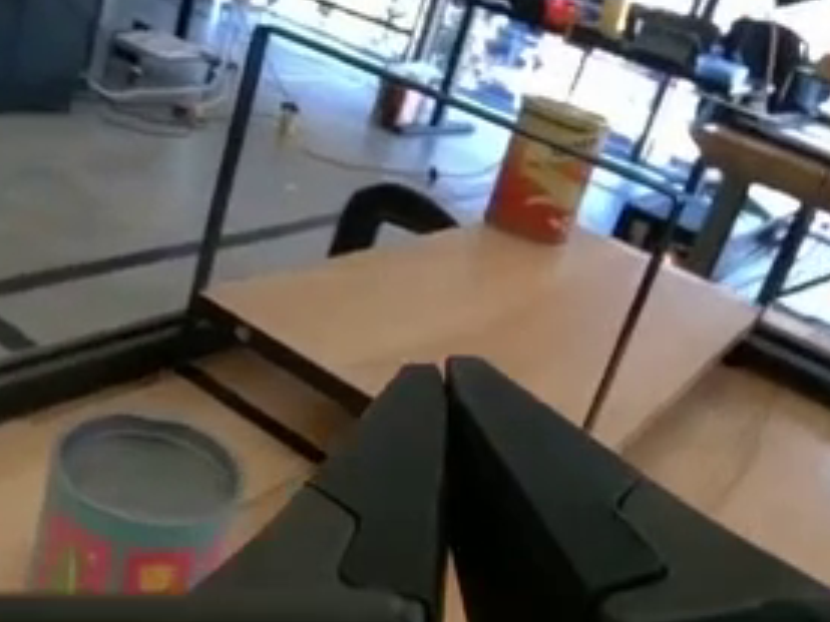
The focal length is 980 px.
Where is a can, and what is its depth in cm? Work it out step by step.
Pixel: (136, 500)
Edges: (47, 495), (232, 521)
Span in pixels = sqrt((232 - 47)^2 + (521 - 495)^2) = 187 px
Real span: about 5.8 cm
Depth = focal length * real span / span in pixels = 980 * 5.8 / 187 = 30.4 cm
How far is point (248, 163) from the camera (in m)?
3.81
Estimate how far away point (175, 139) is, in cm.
387.7
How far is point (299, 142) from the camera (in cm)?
428.2
